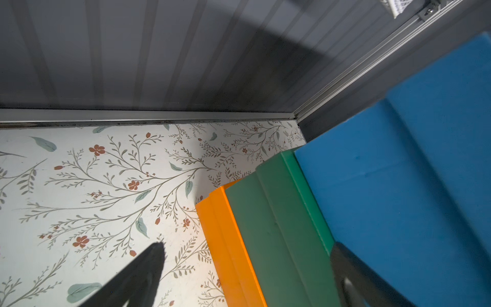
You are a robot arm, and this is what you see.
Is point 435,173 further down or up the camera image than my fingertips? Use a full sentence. Point 435,173 is further up in the camera image.
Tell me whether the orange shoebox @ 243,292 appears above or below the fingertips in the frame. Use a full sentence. In the frame, the orange shoebox @ 243,292 is below the fingertips.
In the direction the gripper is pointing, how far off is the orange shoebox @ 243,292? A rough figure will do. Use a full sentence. Depth-wise, along the approach, the orange shoebox @ 243,292 lies in front of the fingers by 8 cm.
